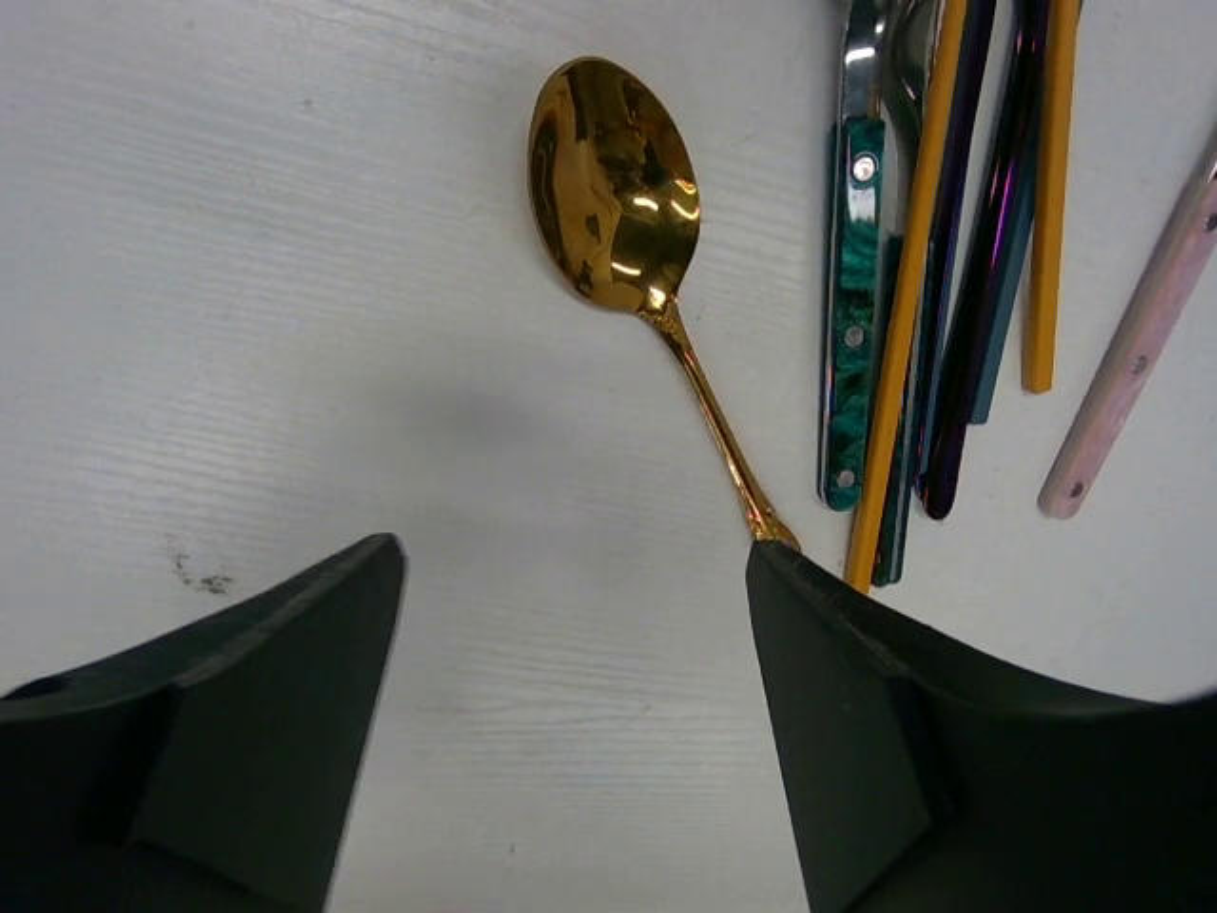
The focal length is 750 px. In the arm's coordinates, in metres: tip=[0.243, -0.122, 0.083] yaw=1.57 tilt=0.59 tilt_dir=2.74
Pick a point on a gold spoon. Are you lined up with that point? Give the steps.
Gold spoon: pixel (611, 170)
Spot straight below the gripper: (521, 449)
Gap right in the picture ≈ 0.019 m
Gap up in the picture ≈ 0.073 m
Picture right, in the arm's axes = (cos(yaw), sin(yaw)) = (cos(1.57), sin(1.57)) = (0.001, 1.000)
Picture up, in the arm's axes = (-sin(yaw), cos(yaw)) = (-1.000, 0.001)
Move = gap right * picture right + gap up * picture up = 0.019 * (0.001, 1.000) + 0.073 * (-1.000, 0.001) = (-0.073, 0.019) m
New position = tip + move = (0.243, -0.122) + (-0.073, 0.019) = (0.170, -0.103) m
Length of the move = sqrt((-0.073)^2 + 0.019^2) = 0.075 m
Lined up (within 0.02 m)? 0.075 >= 0.02, so no
